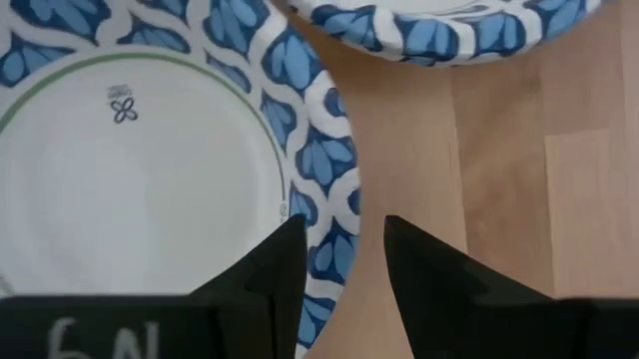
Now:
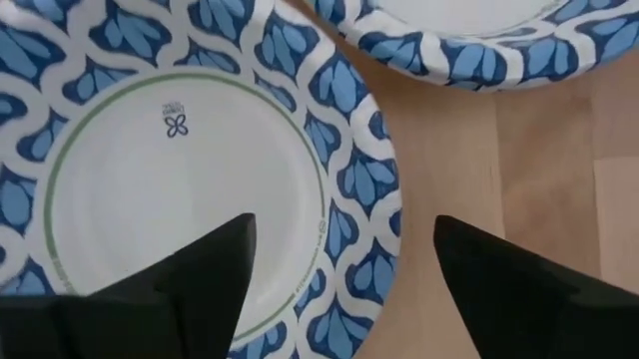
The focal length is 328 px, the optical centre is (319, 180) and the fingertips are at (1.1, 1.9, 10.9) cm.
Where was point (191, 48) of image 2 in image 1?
[134, 24]
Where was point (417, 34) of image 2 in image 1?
[370, 7]
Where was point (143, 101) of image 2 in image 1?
[84, 83]
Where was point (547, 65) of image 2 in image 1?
[497, 40]
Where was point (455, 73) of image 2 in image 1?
[409, 48]
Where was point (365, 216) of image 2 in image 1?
[323, 196]
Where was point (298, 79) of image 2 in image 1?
[250, 56]
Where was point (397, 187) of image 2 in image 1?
[355, 166]
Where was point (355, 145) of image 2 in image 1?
[311, 123]
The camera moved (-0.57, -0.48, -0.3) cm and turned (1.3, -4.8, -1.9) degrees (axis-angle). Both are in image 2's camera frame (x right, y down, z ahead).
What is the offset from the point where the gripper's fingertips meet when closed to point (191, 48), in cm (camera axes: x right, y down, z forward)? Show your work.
In image 1: (134, 24)
Lens distortion: small
Corrected for the turn = (134, 24) rotated by (-1.3, 4.8, 1.9) degrees = (175, 34)
Shift in x = 175 - 191 = -16 px
Pixels from centre = 175 - 319 = -144 px
Depth = (focal length * move right - pixels from centre * move ahead) / shift = (328 * (-0.57) - (-144) * (-0.3)) / (-16) = (-186.96 - 43.2) / (-16) = -230.16 / (-16) = 14.4 cm
Right of the camera = (x - centre x) * depth / focal length = (191 - 319) * 14.4 / 328 = -5.6 cm
Down from the camera = (y - centre y) * depth / focal length = (48 - 180) * 14.4 / 328 = -5.8 cm
From the fingertips = (right, down, depth) - fingertips = (-5.6, -5.8, 14.4) - (1.1, 1.9, 10.9) = (-6.7, -7.7, 3.5) cm
Between the fingers? no
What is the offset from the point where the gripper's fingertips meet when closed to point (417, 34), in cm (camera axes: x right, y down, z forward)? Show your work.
In image 1: (370, 7)
Lens distortion: small
Corrected for the turn = (370, 7) rotated by (-1.3, 4.8, 1.9) degrees = (403, 16)
Shift in y = 16 - 34 = -18 px
Pixels from centre = 16 - 180 = -164 px
Depth = (focal length * move down - pixels from centre * move ahead) / shift = (328 * (-0.48) - (-164) * (-0.3)) / (-18) = (-157.44 - 49.2) / (-18) = -206.64 / (-18) = 11.5 cm
Right of the camera = (x - centre x) * depth / focal length = (417 - 319) * 11.5 / 328 = 3.4 cm
Down from the camera = (y - centre y) * depth / focal length = (34 - 180) * 11.5 / 328 = -5.1 cm
From the fingertips = (right, down, depth) - fingertips = (3.4, -5.1, 11.5) - (1.1, 1.9, 10.9) = (2.3, -7.0, 0.6) cm
Between the fingers? no
